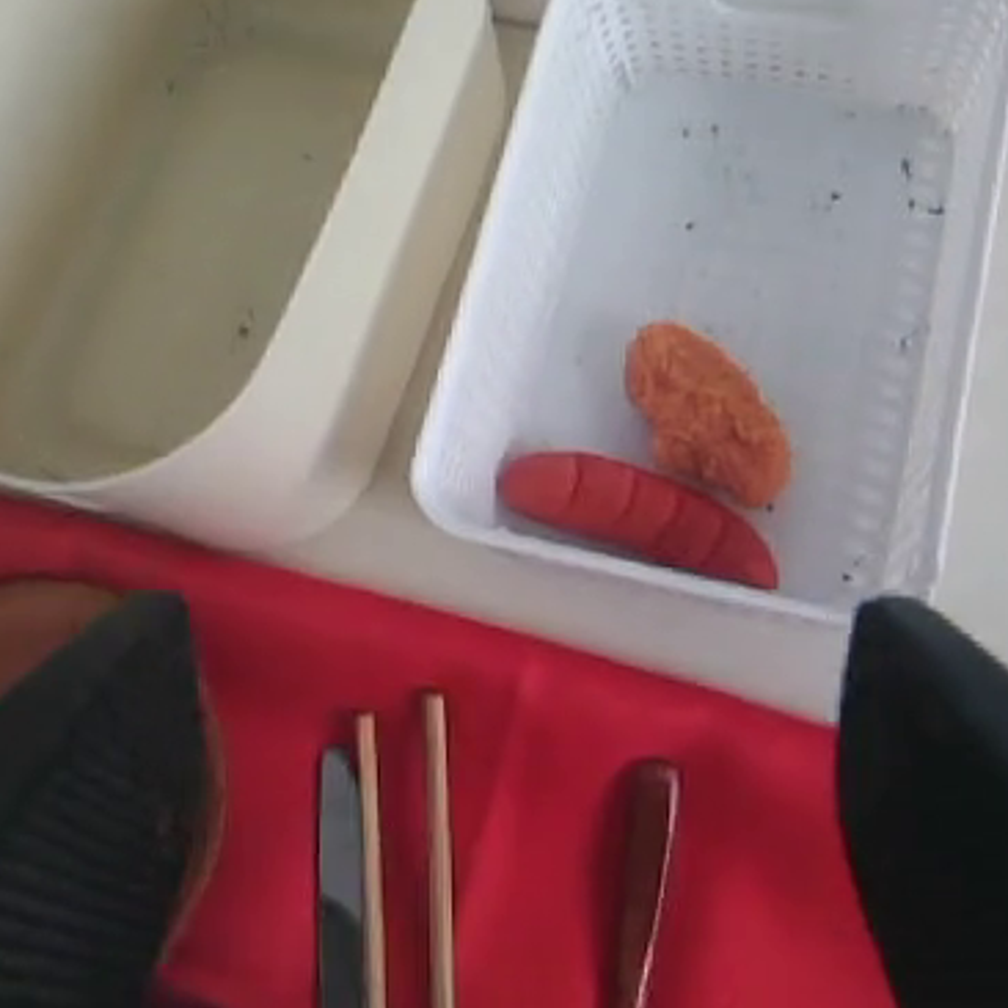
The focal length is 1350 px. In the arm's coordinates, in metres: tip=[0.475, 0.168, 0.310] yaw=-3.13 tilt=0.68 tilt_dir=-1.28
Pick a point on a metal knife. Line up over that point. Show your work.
Metal knife: pixel (340, 797)
Spot straight below the gripper: (722, 723)
Error right in the picture ≈ -0.123 m
Error up in the picture ≈ -0.024 m
Picture right, in the arm's axes = (cos(yaw), sin(yaw)) = (cos(-3.13), sin(-3.13)) = (-1.000, -0.012)
Picture up, in the arm's axes = (-sin(yaw), cos(yaw)) = (0.012, -1.000)
Move = error right · picture right + error up · picture up = -0.123 · (-1.000, -0.012) + (-0.024) · (0.012, -1.000) = (0.123, 0.025) m
Target = tip + move = (0.475, 0.168) + (0.123, 0.025) = (0.598, 0.193) m
Length of the move = √(0.123² + 0.025²) = 0.126 m
Lined up to begin with (within 0.02 m)? 0.126 ≥ 0.02, so no
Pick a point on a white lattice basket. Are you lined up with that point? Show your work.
White lattice basket: pixel (761, 119)
Spot straight below the gripper: (722, 723)
Error right in the picture ≈ 0.019 m
Error up in the picture ≈ 0.214 m
Picture right, in the arm's axes = (cos(yaw), sin(yaw)) = (cos(-3.13), sin(-3.13)) = (-1.000, -0.012)
Picture up, in the arm's axes = (-sin(yaw), cos(yaw)) = (0.012, -1.000)
Move = error right · picture right + error up · picture up = 0.019 · (-1.000, -0.012) + 0.214 · (0.012, -1.000) = (-0.016, -0.214) m
Target = tip + move = (0.475, 0.168) + (-0.016, -0.214) = (0.459, -0.046) m
Length of the move = √((-0.016)² + (-0.214)²) = 0.215 m
Lined up (within 0.02 m)? 0.215 ≥ 0.02, so no
